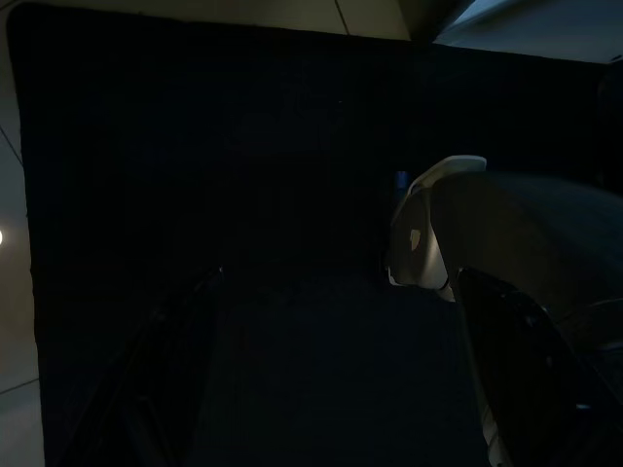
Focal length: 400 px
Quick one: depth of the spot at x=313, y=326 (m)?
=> 0.637
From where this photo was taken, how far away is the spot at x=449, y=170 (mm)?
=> 340
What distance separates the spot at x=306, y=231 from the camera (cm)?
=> 60.7
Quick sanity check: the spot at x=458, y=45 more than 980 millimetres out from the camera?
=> no
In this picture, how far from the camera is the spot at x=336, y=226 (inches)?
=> 23.8
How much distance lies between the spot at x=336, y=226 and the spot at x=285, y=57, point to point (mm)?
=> 256
